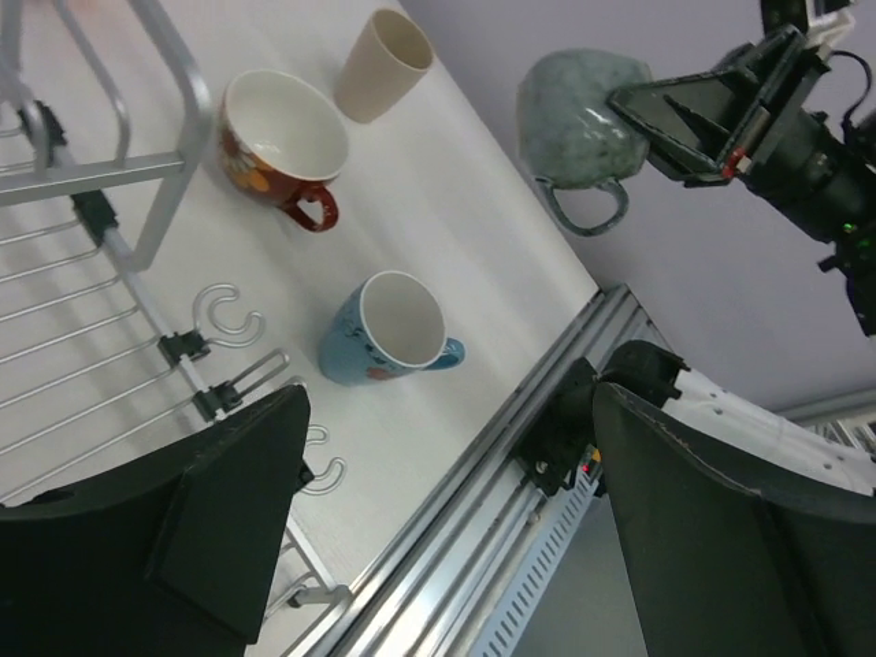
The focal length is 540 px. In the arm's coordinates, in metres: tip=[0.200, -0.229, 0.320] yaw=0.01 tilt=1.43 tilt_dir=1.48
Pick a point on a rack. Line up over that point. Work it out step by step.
Rack: pixel (101, 383)
Where the gripper would land: (190, 536)
Error right in the picture ≈ -0.081 m
Error up in the picture ≈ 0.092 m
Picture right, in the arm's axes = (cos(yaw), sin(yaw)) = (cos(0.01), sin(0.01)) = (1.000, 0.010)
Picture up, in the arm's axes = (-sin(yaw), cos(yaw)) = (-0.010, 1.000)
Move = error right × picture right + error up × picture up = -0.081 × (1.000, 0.010) + 0.092 × (-0.010, 1.000) = (-0.082, 0.091) m
New position = tip + move = (0.200, -0.229) + (-0.082, 0.091) = (0.118, -0.138) m
Length of the move = √((-0.082)² + 0.091²) = 0.122 m
Lined up already (within 0.02 m)? 0.122 ≥ 0.02, so no
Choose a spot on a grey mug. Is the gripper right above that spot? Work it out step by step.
Grey mug: pixel (576, 144)
Where the gripper would land: (190, 536)
Error right in the picture ≈ 0.132 m
Error up in the picture ≈ 0.230 m
Picture right, in the arm's axes = (cos(yaw), sin(yaw)) = (cos(0.01), sin(0.01)) = (1.000, 0.010)
Picture up, in the arm's axes = (-sin(yaw), cos(yaw)) = (-0.010, 1.000)
Move = error right × picture right + error up × picture up = 0.132 × (1.000, 0.010) + 0.230 × (-0.010, 1.000) = (0.130, 0.231) m
New position = tip + move = (0.200, -0.229) + (0.130, 0.231) = (0.330, 0.002) m
Length of the move = √(0.130² + 0.231²) = 0.265 m
Lined up (within 0.02 m)? 0.265 ≥ 0.02, so no
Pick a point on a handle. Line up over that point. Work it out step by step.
Handle: pixel (311, 192)
Where the gripper would land: (190, 536)
Error right in the picture ≈ 0.018 m
Error up in the picture ≈ 0.273 m
Picture right, in the arm's axes = (cos(yaw), sin(yaw)) = (cos(0.01), sin(0.01)) = (1.000, 0.010)
Picture up, in the arm's axes = (-sin(yaw), cos(yaw)) = (-0.010, 1.000)
Move = error right × picture right + error up × picture up = 0.018 × (1.000, 0.010) + 0.273 × (-0.010, 1.000) = (0.015, 0.273) m
New position = tip + move = (0.200, -0.229) + (0.015, 0.273) = (0.215, 0.044) m
Length of the move = √(0.015² + 0.273²) = 0.273 m
Lined up already (within 0.02 m)? 0.273 ≥ 0.02, so no
